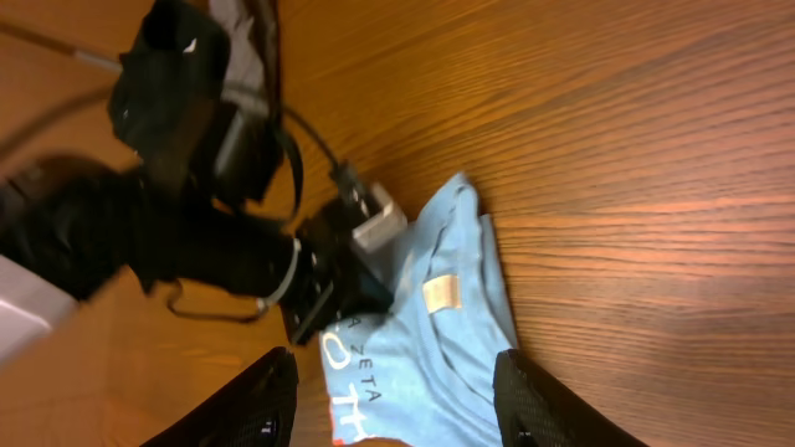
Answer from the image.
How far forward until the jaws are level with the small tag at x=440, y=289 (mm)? In the gripper's forward direction, the gap from the tips to the small tag at x=440, y=289 measures 217 millimetres.
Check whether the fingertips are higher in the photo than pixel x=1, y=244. No.
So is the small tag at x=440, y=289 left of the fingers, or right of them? To center on the small tag at x=440, y=289, the arm must translate right.
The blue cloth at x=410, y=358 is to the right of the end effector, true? yes
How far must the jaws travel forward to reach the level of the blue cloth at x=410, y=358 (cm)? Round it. The fingertips would draw even with the blue cloth at x=410, y=358 after a forward move of 20 centimetres.
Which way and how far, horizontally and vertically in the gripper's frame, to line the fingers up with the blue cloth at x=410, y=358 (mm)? The alignment correction needed for the blue cloth at x=410, y=358 in the gripper's frame is 13 millimetres to the right and 180 millimetres down.
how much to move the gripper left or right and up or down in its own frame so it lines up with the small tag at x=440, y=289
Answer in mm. To center the small tag at x=440, y=289 on the tool axis, the gripper moves 38 millimetres to the right and 124 millimetres down.
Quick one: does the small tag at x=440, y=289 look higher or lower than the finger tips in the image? The small tag at x=440, y=289 is higher in the image.
